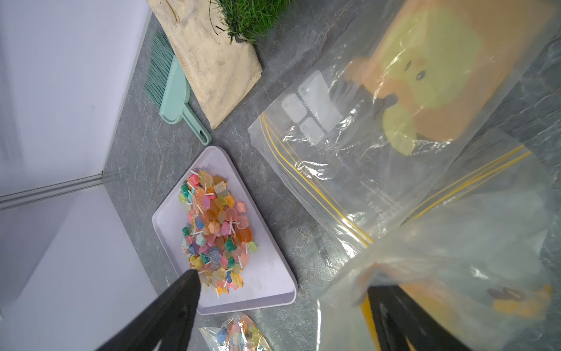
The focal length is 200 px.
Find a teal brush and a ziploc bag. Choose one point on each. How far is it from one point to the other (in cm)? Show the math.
Teal brush: at (166, 85), depth: about 34.9 cm
Ziploc bag: at (367, 129), depth: about 20.1 cm
Gap across the image: about 30.9 cm
Depth gap = 34.9 - 20.1 = 14.8 cm
Total distance = sqrt(gap across the image^2 + depth gap^2) = sqrt(30.9^2 + 14.8^2) = 34.3 cm
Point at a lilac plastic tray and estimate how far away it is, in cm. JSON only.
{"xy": [269, 282], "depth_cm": 33.4}
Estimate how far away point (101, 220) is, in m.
0.721
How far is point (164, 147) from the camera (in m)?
0.417
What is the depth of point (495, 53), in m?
0.143
